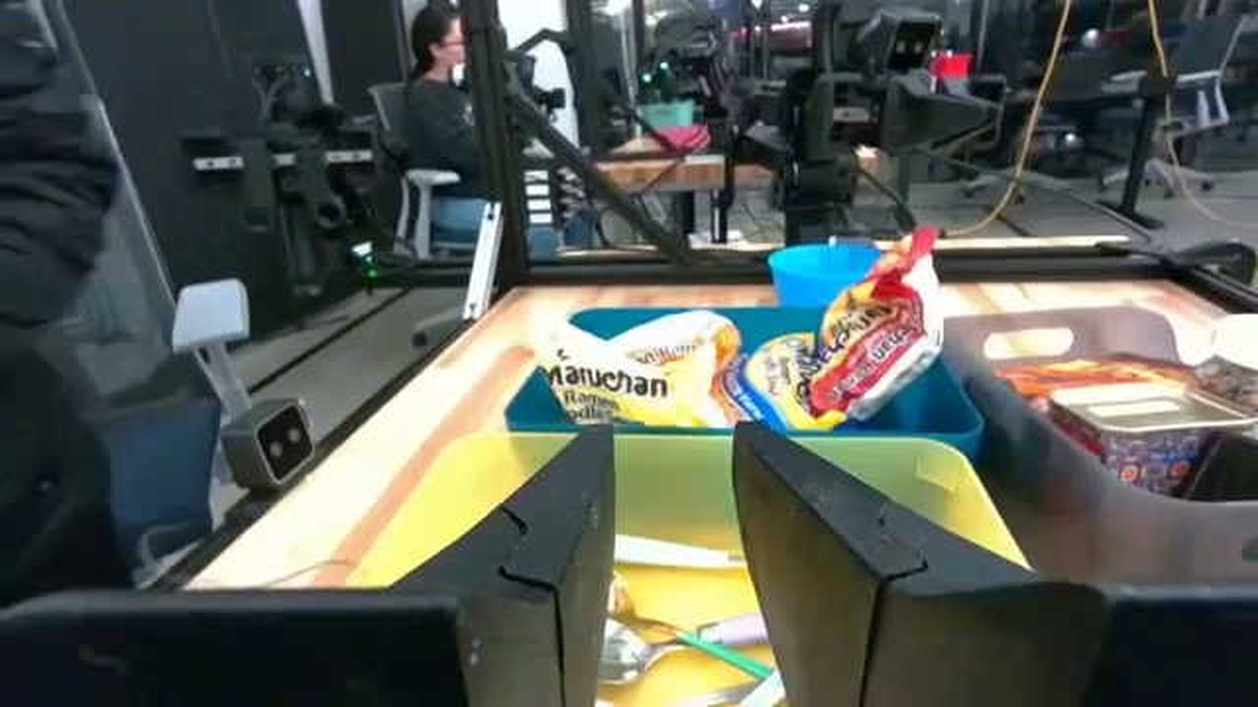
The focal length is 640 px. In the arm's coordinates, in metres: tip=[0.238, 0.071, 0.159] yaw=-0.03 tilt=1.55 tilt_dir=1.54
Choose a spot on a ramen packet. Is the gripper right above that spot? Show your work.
Ramen packet: pixel (637, 374)
Going straight down, the gripper lands: below the image
Gap right in the image ≈ -0.014 m
Gap up in the image ≈ 0.227 m
Image right, in the arm's axes = (cos(yaw), sin(yaw)) = (cos(-0.03), sin(-0.03)) = (1.000, -0.030)
Image up, in the arm's axes = (-sin(yaw), cos(yaw)) = (0.030, 1.000)
Move = gap right × image right + gap up × image up = -0.014 × (1.000, -0.030) + 0.227 × (0.030, 1.000) = (-0.007, 0.227) m
New position = tip + move = (0.238, 0.071) + (-0.007, 0.227) = (0.231, 0.298) m
Distance to move = √((-0.007)² + 0.227²) = 0.227 m
Lined up (within 0.02 m)? 0.227 ≥ 0.02, so no
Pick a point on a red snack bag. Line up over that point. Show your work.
Red snack bag: pixel (877, 328)
Going straight down, the gripper lands: below the image
Gap right in the image ≈ 0.131 m
Gap up in the image ≈ 0.267 m
Image right, in the arm's axes = (cos(yaw), sin(yaw)) = (cos(-0.03), sin(-0.03)) = (1.000, -0.030)
Image up, in the arm's axes = (-sin(yaw), cos(yaw)) = (0.030, 1.000)
Move = gap right × image right + gap up × image up = 0.131 × (1.000, -0.030) + 0.267 × (0.030, 1.000) = (0.139, 0.263) m
New position = tip + move = (0.238, 0.071) + (0.139, 0.263) = (0.377, 0.334) m
Distance to move = √(0.139² + 0.263²) = 0.297 m
Lined up before moving (within 0.02 m)? 0.297 ≥ 0.02, so no
